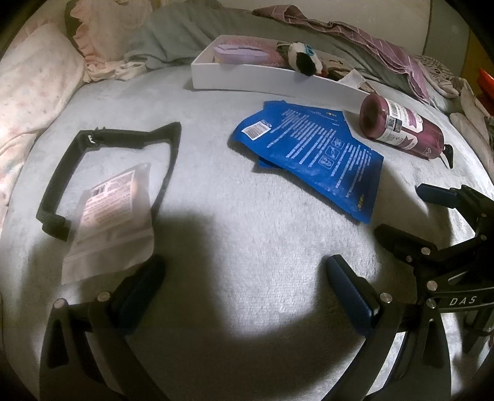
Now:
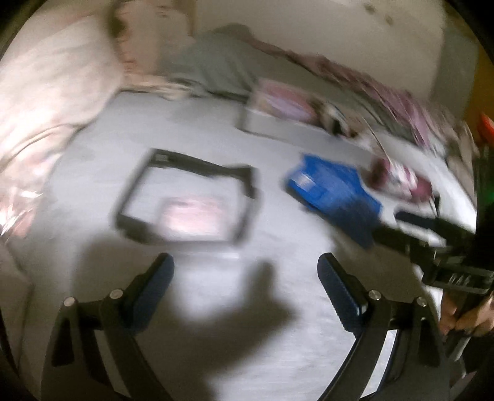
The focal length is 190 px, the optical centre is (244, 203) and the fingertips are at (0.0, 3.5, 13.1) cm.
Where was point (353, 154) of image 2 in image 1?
[335, 95]
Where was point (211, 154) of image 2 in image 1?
[144, 122]
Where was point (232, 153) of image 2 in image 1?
[173, 116]
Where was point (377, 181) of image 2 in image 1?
[372, 127]
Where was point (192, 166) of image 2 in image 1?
[121, 139]
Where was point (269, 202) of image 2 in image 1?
[204, 165]
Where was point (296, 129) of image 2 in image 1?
[253, 72]
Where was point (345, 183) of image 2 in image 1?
[327, 130]
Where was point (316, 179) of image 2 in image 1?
[279, 126]
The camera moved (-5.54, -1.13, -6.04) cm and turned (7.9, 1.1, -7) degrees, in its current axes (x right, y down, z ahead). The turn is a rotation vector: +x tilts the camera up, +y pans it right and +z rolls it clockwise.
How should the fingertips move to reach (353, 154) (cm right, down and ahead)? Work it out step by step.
In image 1: (335, 95)
Lens distortion: large, but it mostly cancels out here
With the camera's turn undone = (335, 95) rotated by (-7.9, -1.1, 7) degrees = (335, 139)
Disparity in x = 335 - 353 = -18 px
Pixels from centre = 335 - 244 = 91 px
Depth = (focal length * move right - pixels from centre * move ahead) / disparity = (190 * (-5.54) - 91 * (-6.04)) / (-18) = (-1052.6 - (-549.64)) / (-18) = -502.96 / (-18) = 27.9 cm
Right of the camera ~ 18.7 cm
Down from the camera ~ -8.3 cm
From the fingertips = (right, down, depth) - fingertips = (18.7, -8.3, 27.9) - (0.0, 3.5, 13.1) = (18.7, -11.8, 14.8) cm
Between the fingers? no
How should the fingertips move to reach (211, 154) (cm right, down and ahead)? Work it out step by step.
In image 1: (144, 122)
Lens distortion: too large to triangulate
Depth by eye ~ 24.4 cm
Right of the camera ~ -4.5 cm
Down from the camera ~ -6.5 cm
From the fingertips = (right, down, depth) - fingertips = (-4.5, -6.5, 24.4) - (0.0, 3.5, 13.1) = (-4.5, -10.0, 11.3) cm
Between the fingers? no
